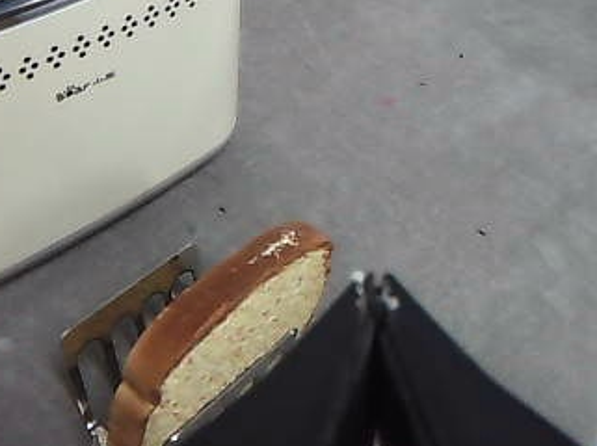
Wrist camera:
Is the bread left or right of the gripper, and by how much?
Around 45mm left.
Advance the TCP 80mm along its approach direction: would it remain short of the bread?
Yes.
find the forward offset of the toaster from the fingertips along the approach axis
243mm in the pointing direction.
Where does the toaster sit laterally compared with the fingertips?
It comes to 156mm left.
